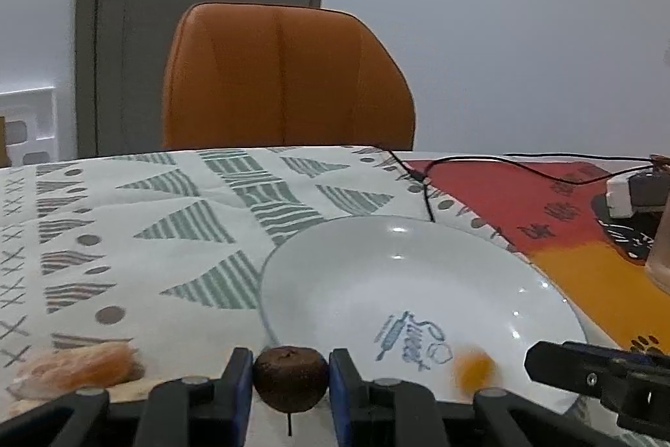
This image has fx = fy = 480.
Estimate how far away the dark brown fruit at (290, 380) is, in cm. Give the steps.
Real size ≈ 1.9 cm
Opposite edges: (290, 346), (290, 412)
Size in the image = 412 − 346 = 66 px
Distance from the camera = focal length × real size ÷ size in the image = 480 × 1.9 ÷ 66 = 13.8 cm
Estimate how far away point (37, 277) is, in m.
0.295
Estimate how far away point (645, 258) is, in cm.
46.1
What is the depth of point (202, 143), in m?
0.684
